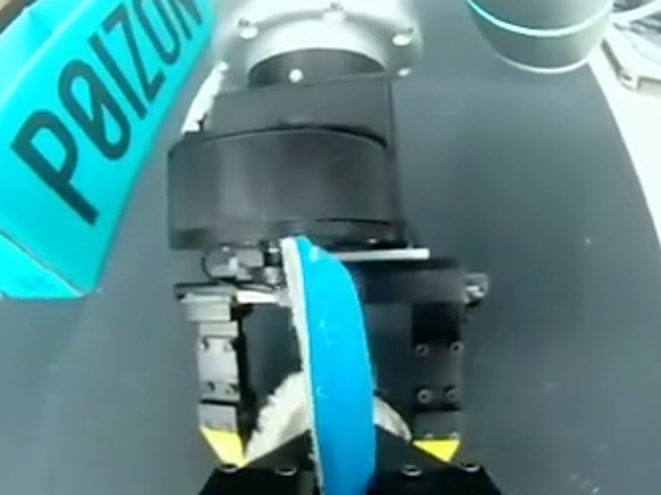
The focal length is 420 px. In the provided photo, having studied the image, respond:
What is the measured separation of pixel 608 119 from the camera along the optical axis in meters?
0.278

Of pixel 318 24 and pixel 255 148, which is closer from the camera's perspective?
pixel 255 148

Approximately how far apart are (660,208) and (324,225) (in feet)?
4.345

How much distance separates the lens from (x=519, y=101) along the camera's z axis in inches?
11.90

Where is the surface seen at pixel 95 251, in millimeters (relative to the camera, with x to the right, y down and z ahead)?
(-190, 0, 299)

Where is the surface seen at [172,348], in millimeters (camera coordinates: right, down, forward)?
(-104, 64, 254)

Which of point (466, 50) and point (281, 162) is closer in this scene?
point (281, 162)

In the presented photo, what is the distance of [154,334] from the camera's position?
0.861ft

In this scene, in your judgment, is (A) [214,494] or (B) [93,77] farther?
(B) [93,77]

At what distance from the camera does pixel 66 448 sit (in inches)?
9.10

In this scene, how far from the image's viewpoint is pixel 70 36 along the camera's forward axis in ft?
0.828

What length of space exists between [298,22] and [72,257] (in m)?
0.242

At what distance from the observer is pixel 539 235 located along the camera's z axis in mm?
239

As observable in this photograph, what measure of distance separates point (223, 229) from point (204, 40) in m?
0.443

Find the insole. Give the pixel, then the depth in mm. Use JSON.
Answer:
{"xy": [340, 389], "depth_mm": 85}

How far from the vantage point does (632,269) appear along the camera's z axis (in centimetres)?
21.4

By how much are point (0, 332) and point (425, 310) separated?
0.384 meters

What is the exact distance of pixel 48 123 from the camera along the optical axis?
245mm
